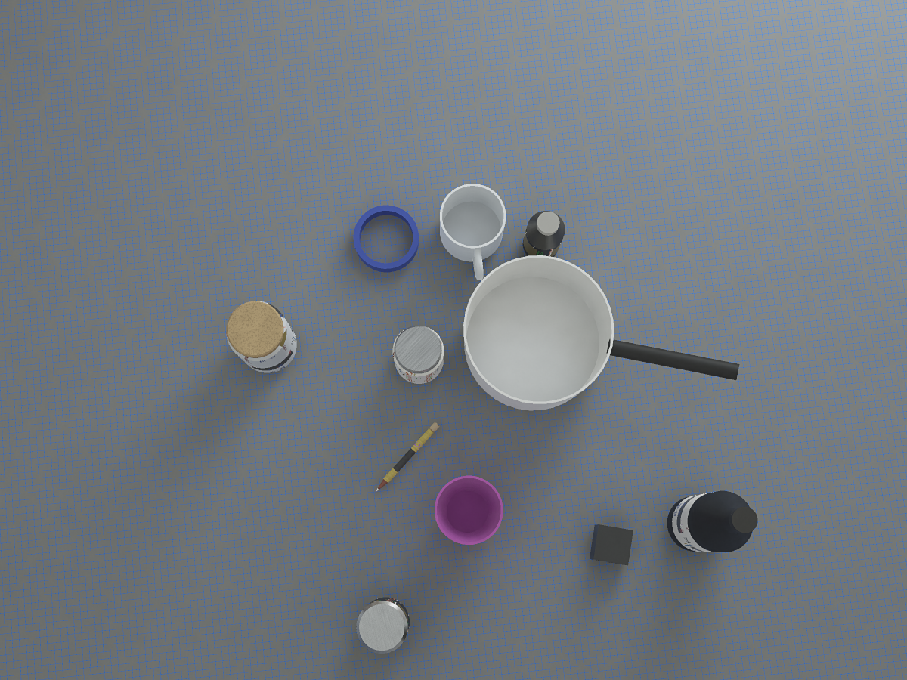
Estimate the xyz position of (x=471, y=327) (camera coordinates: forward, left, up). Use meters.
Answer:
(1.838, -0.025, 0.018)

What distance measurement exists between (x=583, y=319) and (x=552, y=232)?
0.543 feet

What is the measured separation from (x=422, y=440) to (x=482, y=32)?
23.85 inches

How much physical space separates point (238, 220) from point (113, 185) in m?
0.187

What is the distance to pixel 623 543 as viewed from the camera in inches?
68.96

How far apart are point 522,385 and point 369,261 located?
0.908 ft

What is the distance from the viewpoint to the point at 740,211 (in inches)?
73.74

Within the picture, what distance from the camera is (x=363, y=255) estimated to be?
6.011 feet

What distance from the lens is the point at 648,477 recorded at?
1.813m

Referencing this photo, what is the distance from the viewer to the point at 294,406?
1822 millimetres

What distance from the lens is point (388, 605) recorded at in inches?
65.43

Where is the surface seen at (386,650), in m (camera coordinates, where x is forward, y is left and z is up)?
(1.654, 0.085, -0.395)

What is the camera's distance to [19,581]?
1.781 metres

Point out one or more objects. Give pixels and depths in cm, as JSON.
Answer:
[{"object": "pot", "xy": [551, 335], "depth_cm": 183.8}, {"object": "jar", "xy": [418, 354], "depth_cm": 172.8}]

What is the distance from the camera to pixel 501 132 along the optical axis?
188.7 cm

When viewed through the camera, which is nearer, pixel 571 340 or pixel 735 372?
pixel 735 372

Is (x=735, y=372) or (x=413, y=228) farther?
(x=413, y=228)
